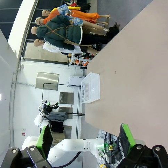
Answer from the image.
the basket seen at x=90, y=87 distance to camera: 42.8 inches
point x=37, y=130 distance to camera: 151.8 inches
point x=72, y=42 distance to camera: 84.2 inches
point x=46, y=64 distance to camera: 166.9 inches
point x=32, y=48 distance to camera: 167.3 inches
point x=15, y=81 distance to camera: 149.3 inches
